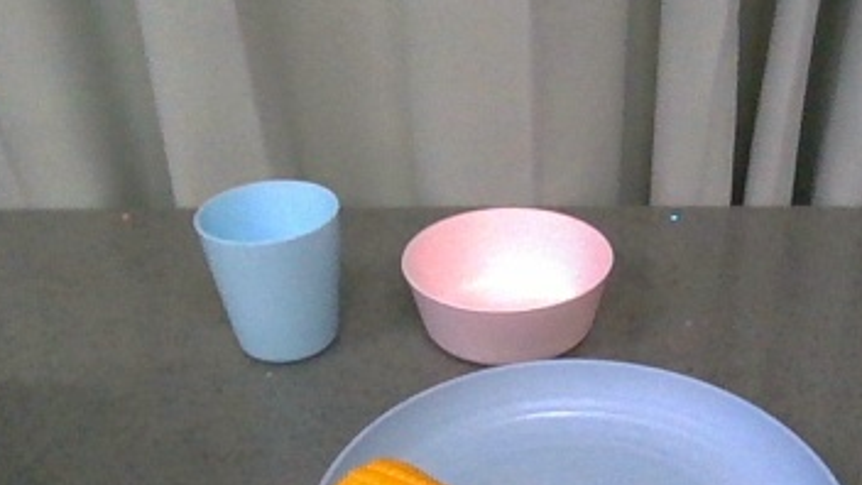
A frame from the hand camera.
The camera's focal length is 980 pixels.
In comparison with the bowl seen at <508, 280>, is the cup positioned left or right in the photo? Answer in JSON. Answer: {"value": "left"}
Is the cup too wide to fit in a gripper that opens to 4 centimetres? Answer in JSON. Answer: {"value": true}
